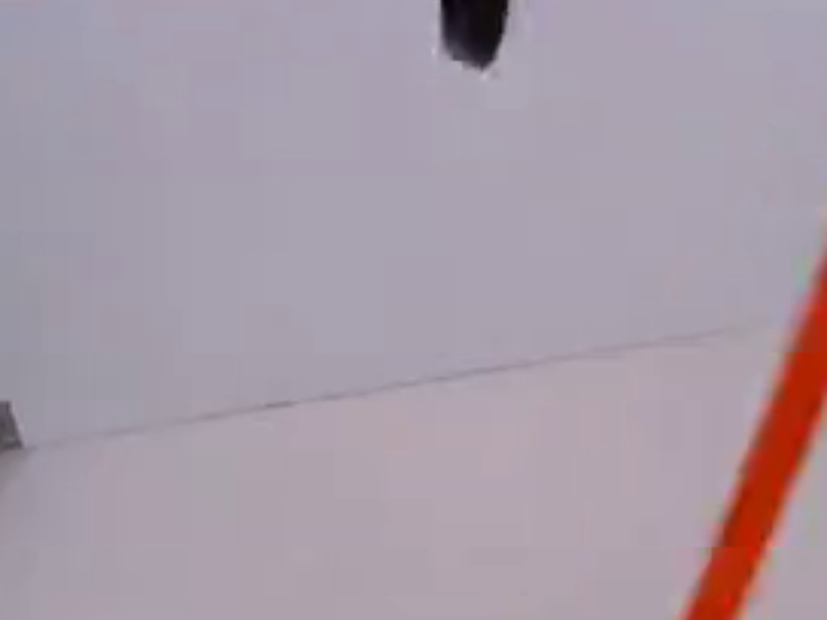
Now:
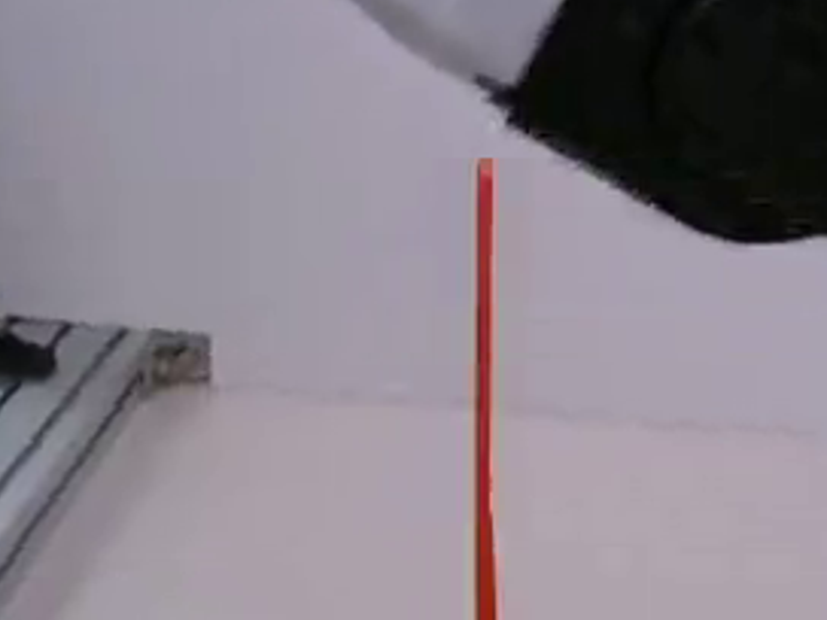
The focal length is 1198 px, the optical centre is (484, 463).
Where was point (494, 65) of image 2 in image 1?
moved
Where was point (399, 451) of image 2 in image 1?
[216, 463]
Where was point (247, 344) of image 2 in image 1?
[47, 400]
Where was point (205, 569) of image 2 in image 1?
[48, 619]
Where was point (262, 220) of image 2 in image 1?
[27, 278]
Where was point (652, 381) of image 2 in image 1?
[439, 338]
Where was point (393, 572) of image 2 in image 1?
[229, 575]
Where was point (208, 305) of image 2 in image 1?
out of view
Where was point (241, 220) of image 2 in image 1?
[6, 283]
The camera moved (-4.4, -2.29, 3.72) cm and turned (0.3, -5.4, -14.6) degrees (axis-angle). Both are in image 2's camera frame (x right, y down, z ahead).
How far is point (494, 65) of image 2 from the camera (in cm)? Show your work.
Match in image 1: it moved, so can't triangulate
Depth by eye ≈ 19.5 cm
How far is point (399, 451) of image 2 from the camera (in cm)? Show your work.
Match in image 1: (216, 463)
Lens distortion: small
Without the rotation = (216, 463) rotated by (-0.3, 5.4, 14.6) degrees = (339, 417)
Disparity in x = 339 - 399 = -60 px
Pixels from centre = 339 - 484 = -145 px
Depth = (focal length × move right - pixels from centre × move ahead) / disparity = (1198 × (-4.4) - (-145) × 3.72) / (-60) = (-5271.2 - (-539.4)) / (-60) = -4731.8 / (-60) = 78.9 cm
